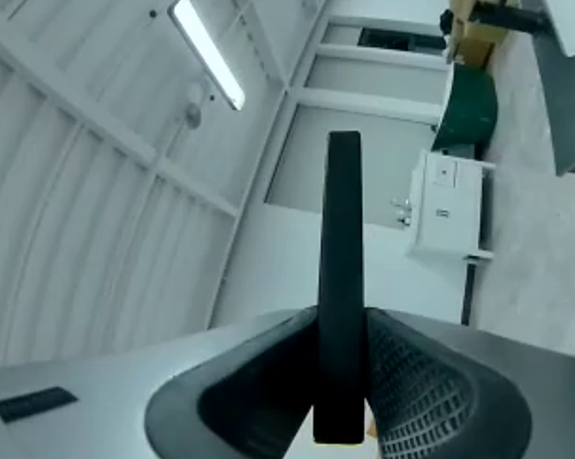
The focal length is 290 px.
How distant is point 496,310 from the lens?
2.026 meters

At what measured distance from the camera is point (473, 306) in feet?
8.481

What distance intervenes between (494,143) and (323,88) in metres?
2.602

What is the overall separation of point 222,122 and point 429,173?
230.5 centimetres

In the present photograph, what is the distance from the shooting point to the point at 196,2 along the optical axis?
207.4cm

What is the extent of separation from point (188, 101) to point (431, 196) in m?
2.370

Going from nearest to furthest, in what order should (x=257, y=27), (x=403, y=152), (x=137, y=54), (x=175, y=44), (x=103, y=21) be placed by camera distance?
(x=103, y=21) < (x=137, y=54) < (x=175, y=44) < (x=257, y=27) < (x=403, y=152)

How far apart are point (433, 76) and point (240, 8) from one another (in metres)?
2.970

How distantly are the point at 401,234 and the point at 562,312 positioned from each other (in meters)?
1.955

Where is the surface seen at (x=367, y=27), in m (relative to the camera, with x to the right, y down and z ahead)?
(1.259, -3.447, 3.969)

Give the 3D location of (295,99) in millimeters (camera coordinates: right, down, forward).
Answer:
(64, -1889, 3909)

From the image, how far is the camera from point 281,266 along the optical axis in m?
3.331

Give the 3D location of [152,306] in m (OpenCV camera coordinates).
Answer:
(-1.289, 0.749, 2.729)

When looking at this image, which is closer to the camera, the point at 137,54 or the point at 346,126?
the point at 137,54

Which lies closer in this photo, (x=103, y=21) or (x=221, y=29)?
(x=103, y=21)

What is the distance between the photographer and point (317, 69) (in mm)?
4087

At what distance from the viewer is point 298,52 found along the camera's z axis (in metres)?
3.843

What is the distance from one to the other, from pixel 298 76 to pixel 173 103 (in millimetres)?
2330

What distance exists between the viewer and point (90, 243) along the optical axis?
1963 mm

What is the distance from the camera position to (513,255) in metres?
1.851

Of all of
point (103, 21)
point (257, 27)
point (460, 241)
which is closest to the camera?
point (103, 21)

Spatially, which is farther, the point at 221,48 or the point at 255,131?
the point at 255,131

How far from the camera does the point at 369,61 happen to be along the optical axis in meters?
3.870
